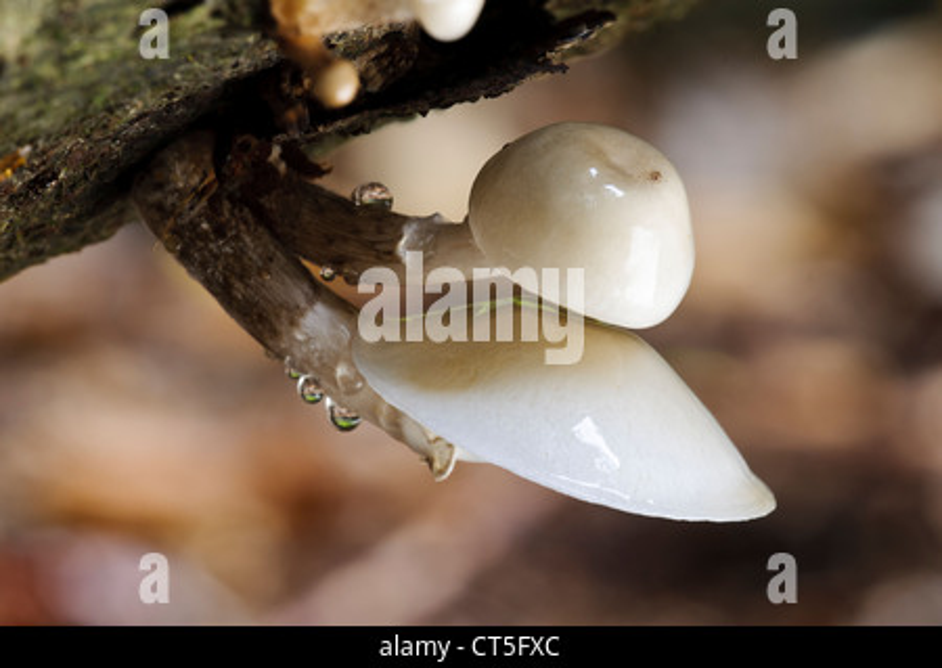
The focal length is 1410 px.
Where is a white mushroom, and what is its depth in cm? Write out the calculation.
Location: (572, 419)
Endpoints: (354, 348), (769, 491)
Size in pixels = √((769 - 354)² + (491 - 348)²) = 439 px
Actual size ≈ 3.4 cm
Distance from the camera = focal length × actual size / size in pixels = 1410 × 3.4 / 439 = 10.9 cm
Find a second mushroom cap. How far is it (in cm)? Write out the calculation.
Location: (589, 218)
Endpoints: (488, 162), (689, 277)
Size in pixels = √((689 - 488)² + (277 - 162)²) = 232 px
Actual size ≈ 1.7 cm
Distance from the camera = focal length × actual size / size in pixels = 1410 × 1.7 / 232 = 10.3 cm
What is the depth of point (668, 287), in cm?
10.7
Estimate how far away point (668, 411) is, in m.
0.11
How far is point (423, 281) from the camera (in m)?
0.12
